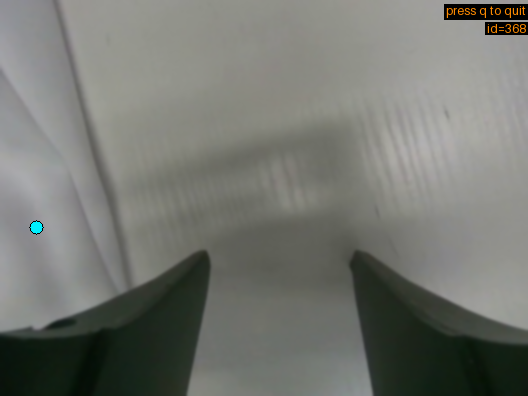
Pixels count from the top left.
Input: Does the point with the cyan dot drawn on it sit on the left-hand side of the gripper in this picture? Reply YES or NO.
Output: YES.
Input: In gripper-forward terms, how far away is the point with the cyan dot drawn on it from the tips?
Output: Approx. 29 millimeters.
